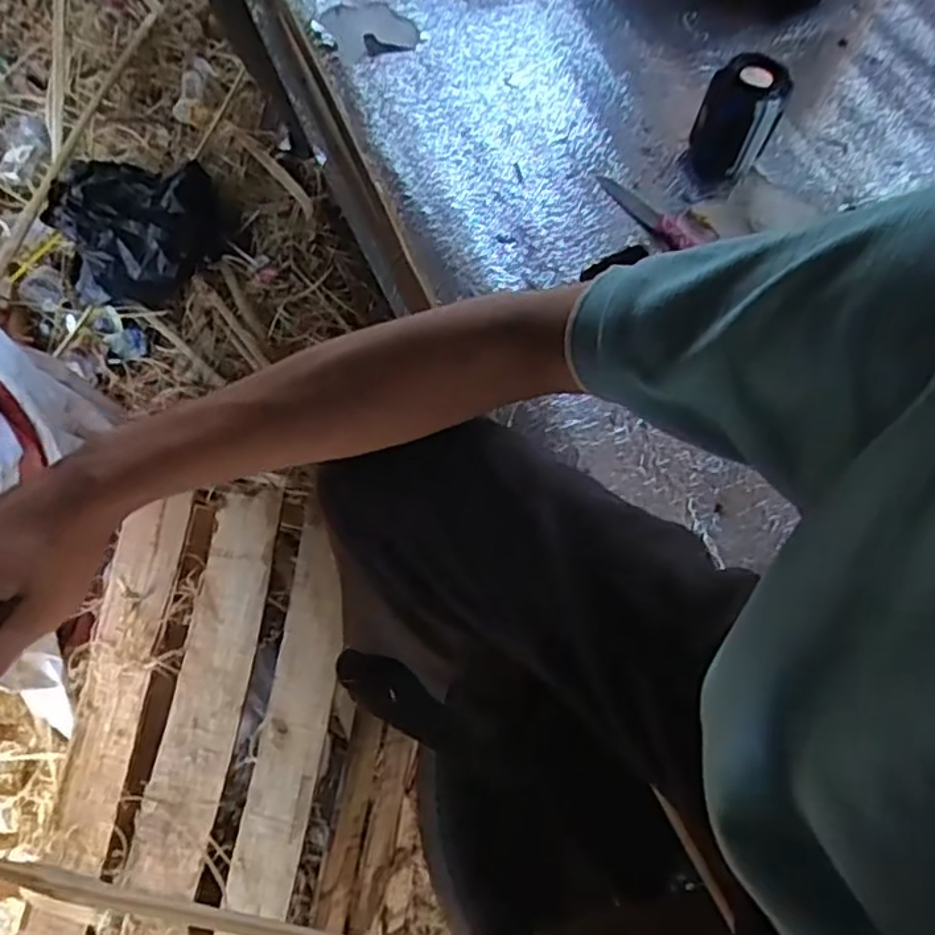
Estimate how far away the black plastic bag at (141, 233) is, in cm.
146.0
